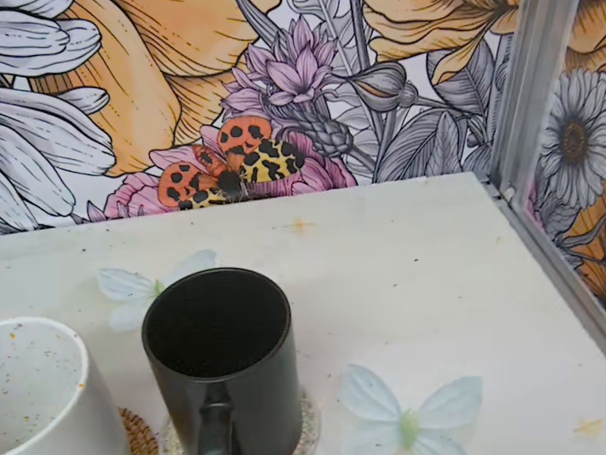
**What is the depth value of the pale translucent round located at (303, 443)?**
roughly 33.4 centimetres

**camera to the spot at pixel (114, 196) distance pls**
roughly 57.8 centimetres

**Tell me if the spot at pixel (309, 15) is nearer to the camera than 37 centimetres.**
no

**How much distance separates the camera from the spot at pixel (508, 278)?**
roughly 45.5 centimetres

**Tell me the distance from the viewpoint to the spot at pixel (376, 302).**
roughly 44.2 centimetres

